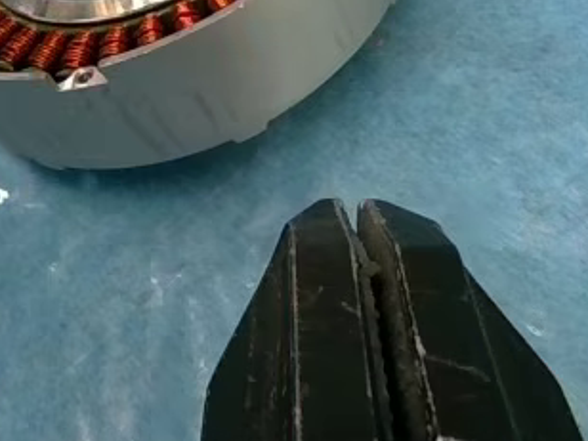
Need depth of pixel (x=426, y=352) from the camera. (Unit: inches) 2.6 inches
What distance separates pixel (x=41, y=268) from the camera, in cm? 12.3 centimeters
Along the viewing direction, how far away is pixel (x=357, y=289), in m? 0.074 meters
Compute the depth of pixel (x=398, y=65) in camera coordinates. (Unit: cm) 12.9 centimeters
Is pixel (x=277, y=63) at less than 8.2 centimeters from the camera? No
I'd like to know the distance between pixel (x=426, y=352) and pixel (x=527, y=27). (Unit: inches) 3.1 inches
